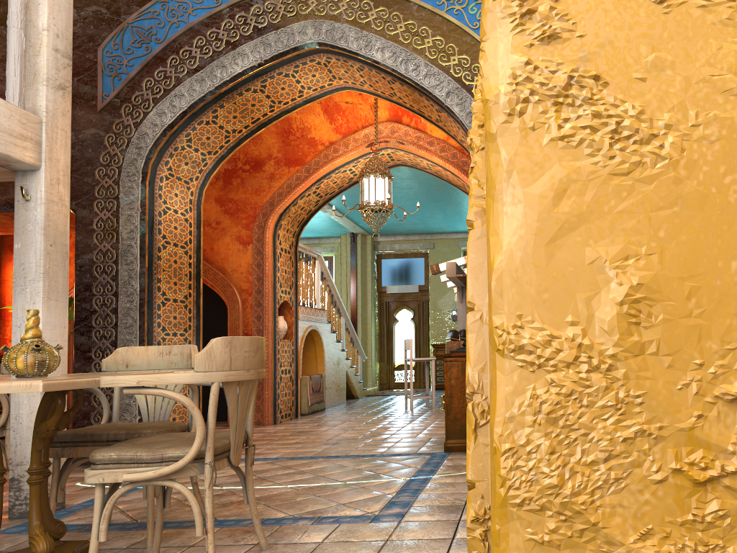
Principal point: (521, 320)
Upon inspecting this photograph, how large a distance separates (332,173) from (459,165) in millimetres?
2100

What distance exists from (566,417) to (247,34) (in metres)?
7.42

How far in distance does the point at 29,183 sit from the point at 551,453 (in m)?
5.32

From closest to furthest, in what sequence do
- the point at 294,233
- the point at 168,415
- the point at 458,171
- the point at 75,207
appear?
1. the point at 168,415
2. the point at 75,207
3. the point at 458,171
4. the point at 294,233

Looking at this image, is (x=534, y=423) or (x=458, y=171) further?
(x=458, y=171)

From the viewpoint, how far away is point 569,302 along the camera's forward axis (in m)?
0.60

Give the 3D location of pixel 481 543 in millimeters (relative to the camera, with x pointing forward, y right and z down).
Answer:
(648, -33, 236)

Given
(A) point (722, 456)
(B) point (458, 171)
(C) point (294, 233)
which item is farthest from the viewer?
(C) point (294, 233)

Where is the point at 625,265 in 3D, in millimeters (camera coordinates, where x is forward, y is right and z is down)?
(601, 106, -54)

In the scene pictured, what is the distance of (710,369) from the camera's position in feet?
1.96

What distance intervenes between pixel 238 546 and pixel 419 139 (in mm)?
7473

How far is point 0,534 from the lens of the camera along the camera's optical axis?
3.89 meters

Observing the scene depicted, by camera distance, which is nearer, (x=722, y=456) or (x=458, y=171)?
(x=722, y=456)

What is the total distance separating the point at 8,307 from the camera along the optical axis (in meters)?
9.33

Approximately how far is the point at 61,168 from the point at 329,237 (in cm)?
1319

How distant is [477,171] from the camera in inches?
30.2

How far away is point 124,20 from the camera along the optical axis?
664 centimetres

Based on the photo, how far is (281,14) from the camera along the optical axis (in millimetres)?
6599

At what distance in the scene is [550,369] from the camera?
1.96 ft

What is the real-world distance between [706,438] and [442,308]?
17033 mm

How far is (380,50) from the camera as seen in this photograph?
6454 millimetres

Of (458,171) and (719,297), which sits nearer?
(719,297)

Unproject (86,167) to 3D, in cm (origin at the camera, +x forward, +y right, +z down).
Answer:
(658, -464, -164)
